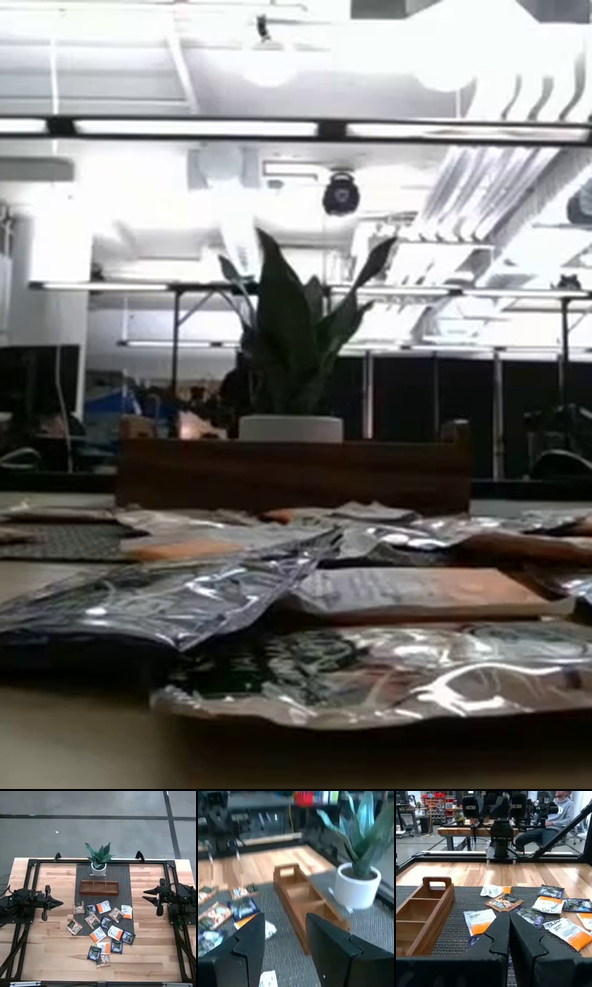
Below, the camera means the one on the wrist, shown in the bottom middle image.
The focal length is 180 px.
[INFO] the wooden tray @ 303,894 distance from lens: 45.1cm
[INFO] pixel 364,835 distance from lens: 36.5cm
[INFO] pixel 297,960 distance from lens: 30.7cm
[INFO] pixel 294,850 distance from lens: 75.0cm
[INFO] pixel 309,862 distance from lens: 65.0cm
